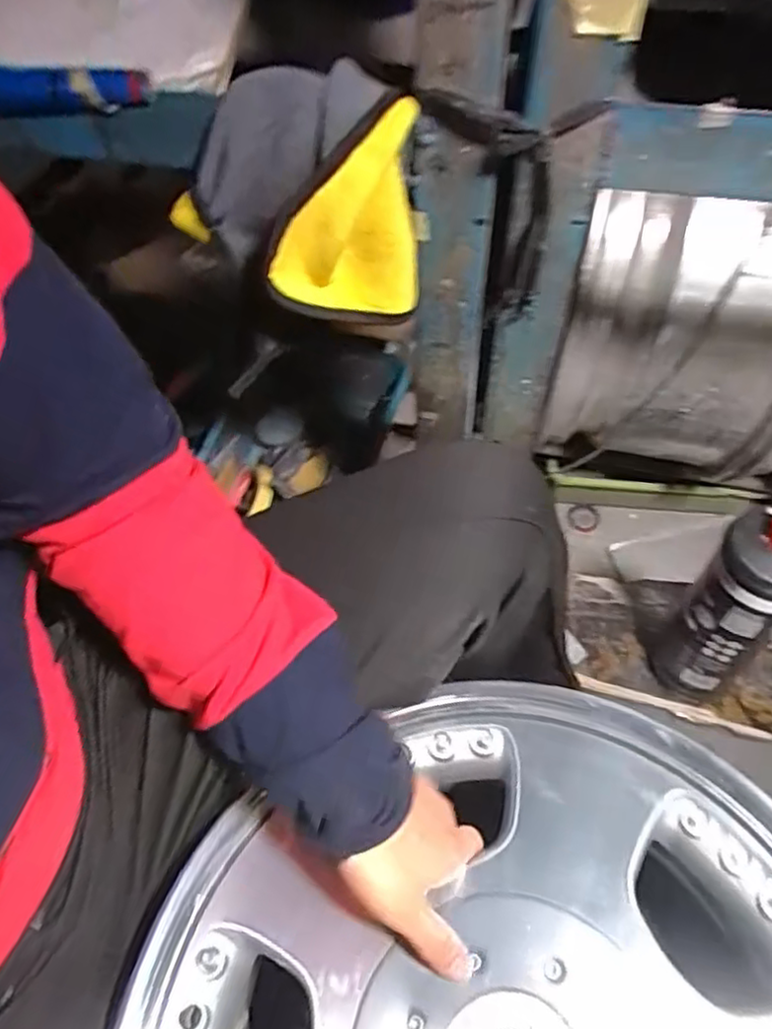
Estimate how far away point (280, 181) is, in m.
0.367
